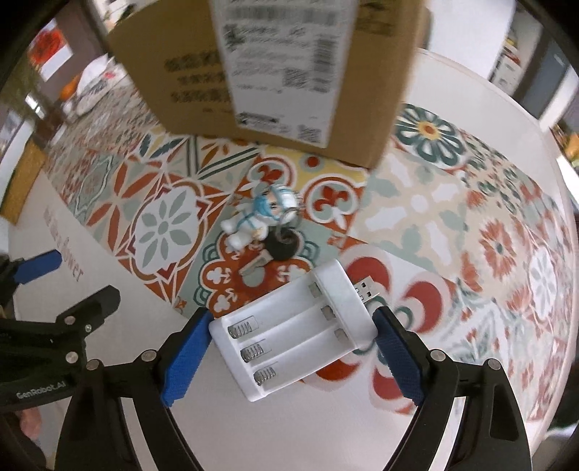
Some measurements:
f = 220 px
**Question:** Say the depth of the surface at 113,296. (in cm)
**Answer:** 10.7

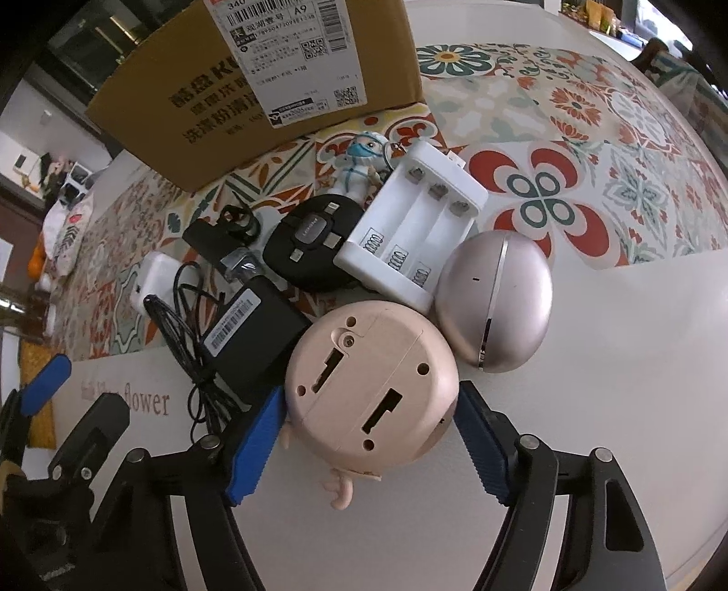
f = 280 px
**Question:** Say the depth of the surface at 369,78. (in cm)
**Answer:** 14.5

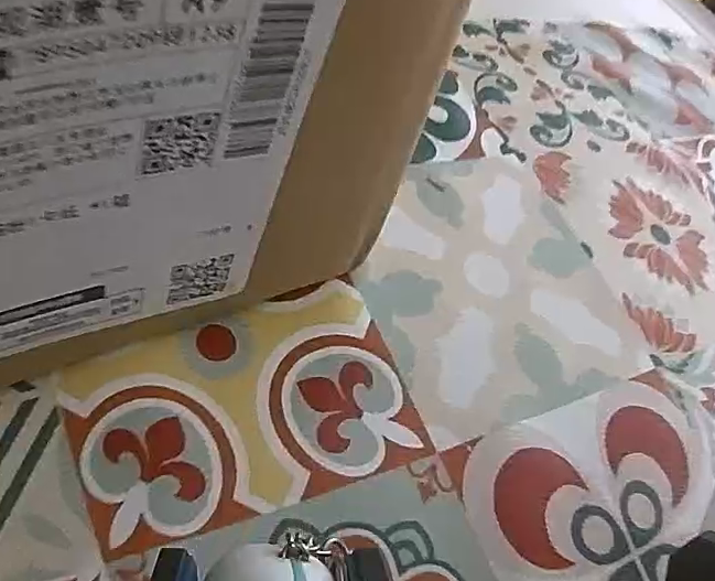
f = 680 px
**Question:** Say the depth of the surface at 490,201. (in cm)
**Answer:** 24.4

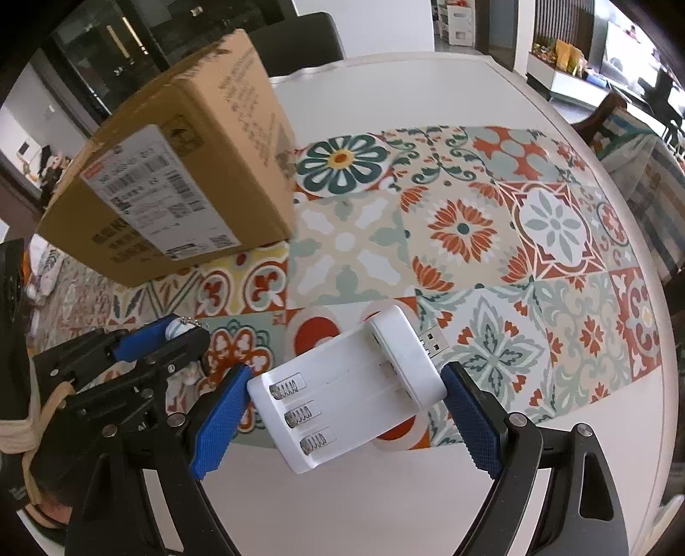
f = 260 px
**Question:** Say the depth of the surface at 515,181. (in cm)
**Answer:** 19.2

